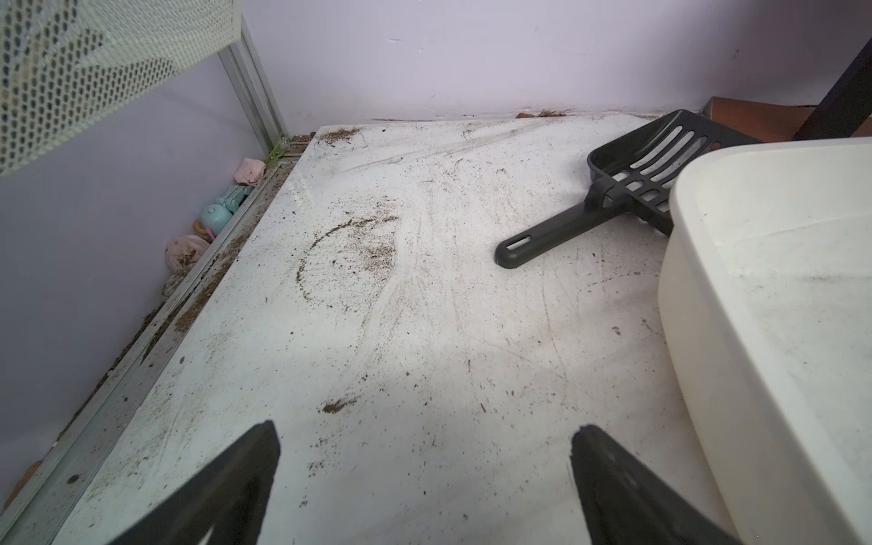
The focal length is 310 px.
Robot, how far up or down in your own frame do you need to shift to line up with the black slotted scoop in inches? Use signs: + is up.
+1.4
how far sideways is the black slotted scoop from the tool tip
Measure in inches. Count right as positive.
+8.1
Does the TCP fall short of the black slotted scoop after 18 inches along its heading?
Nope
